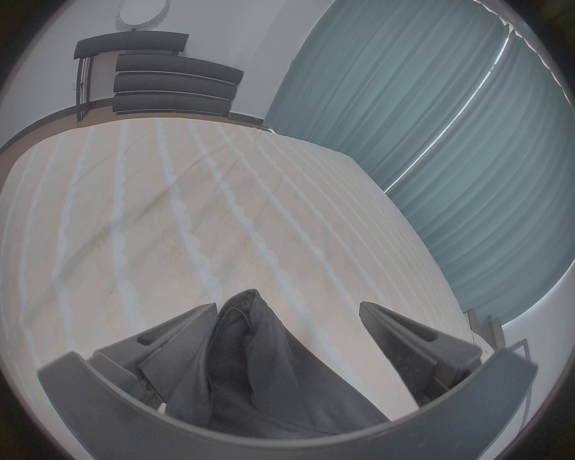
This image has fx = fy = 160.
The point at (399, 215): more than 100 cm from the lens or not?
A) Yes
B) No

B

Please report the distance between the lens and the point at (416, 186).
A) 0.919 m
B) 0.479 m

A

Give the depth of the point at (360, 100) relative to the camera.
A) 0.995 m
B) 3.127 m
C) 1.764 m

A

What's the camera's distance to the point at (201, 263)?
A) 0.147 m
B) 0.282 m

A

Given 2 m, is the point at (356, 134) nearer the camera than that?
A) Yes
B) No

A

